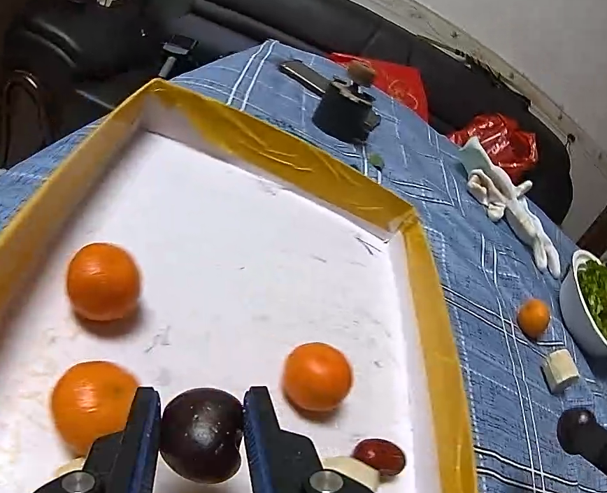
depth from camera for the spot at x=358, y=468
about 16.0 cm
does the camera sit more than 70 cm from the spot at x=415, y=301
no
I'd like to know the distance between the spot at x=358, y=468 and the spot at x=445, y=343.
about 10.9 cm
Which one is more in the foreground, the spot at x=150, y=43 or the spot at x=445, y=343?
the spot at x=445, y=343
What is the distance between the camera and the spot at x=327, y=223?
about 33.3 cm
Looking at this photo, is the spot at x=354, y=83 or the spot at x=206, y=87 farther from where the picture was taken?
the spot at x=354, y=83
